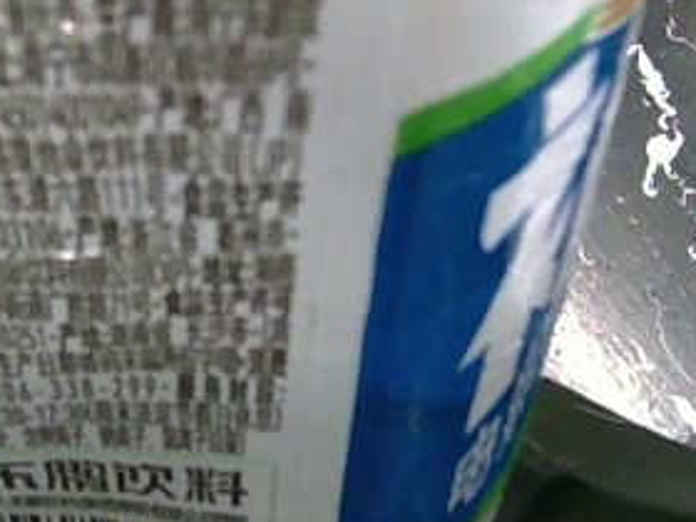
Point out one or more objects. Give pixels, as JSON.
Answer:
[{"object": "clear bottle", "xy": [120, 55]}]

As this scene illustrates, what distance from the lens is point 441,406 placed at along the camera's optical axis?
75 millimetres

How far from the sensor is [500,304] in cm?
7.2

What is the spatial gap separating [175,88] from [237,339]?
0.020 m

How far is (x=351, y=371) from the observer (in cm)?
7.0

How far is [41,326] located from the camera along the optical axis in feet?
0.214

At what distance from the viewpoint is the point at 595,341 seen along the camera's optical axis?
34.0cm

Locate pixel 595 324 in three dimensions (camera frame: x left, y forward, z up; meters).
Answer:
(-0.079, 0.341, -0.020)

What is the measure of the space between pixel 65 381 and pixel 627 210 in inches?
11.60

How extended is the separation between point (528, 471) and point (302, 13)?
47mm

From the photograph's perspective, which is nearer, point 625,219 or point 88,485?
point 88,485

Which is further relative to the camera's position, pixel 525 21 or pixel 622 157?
pixel 622 157

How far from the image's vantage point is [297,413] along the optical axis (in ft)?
0.237

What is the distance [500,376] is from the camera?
7.6 cm

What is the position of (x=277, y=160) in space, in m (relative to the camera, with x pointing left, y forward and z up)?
(0.004, 0.060, 0.006)

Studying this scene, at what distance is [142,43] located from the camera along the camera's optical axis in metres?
0.054

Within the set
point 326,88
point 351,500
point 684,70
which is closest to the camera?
point 326,88

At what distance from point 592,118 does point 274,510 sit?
38 mm
